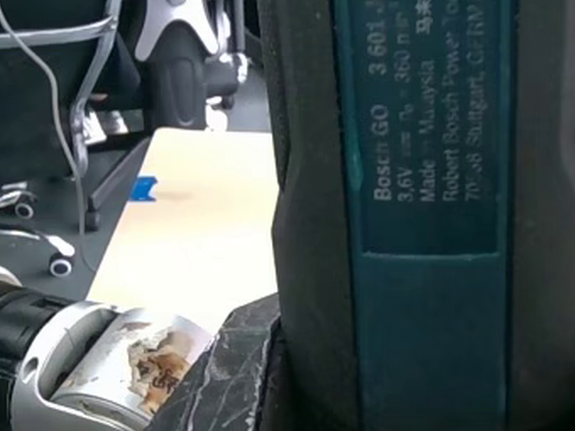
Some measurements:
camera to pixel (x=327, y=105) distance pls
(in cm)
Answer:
The camera is 6.1 cm from pixel (x=327, y=105).
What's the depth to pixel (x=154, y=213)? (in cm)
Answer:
54.1 cm, roughly.
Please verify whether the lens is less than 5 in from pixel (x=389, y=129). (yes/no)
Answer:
yes
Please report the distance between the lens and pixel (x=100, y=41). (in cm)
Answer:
120.1 cm or so.
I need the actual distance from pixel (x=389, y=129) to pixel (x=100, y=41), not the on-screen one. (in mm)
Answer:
Estimated: 1220 mm.
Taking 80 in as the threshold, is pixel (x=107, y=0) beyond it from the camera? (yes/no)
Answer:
no
